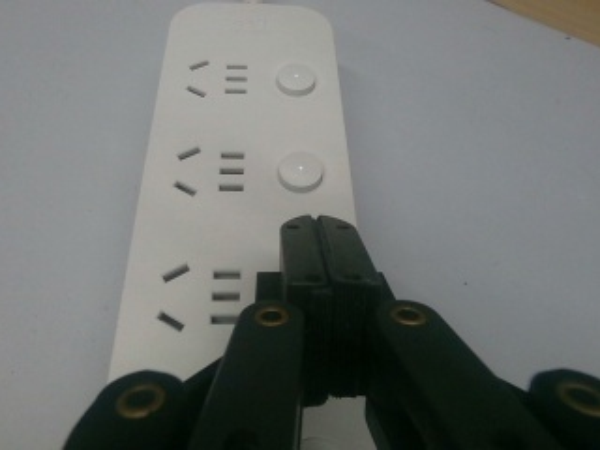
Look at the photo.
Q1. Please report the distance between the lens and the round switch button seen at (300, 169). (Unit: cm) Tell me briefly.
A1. Looks like 13 centimeters.

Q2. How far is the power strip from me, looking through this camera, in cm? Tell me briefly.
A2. Maybe 13 centimeters.

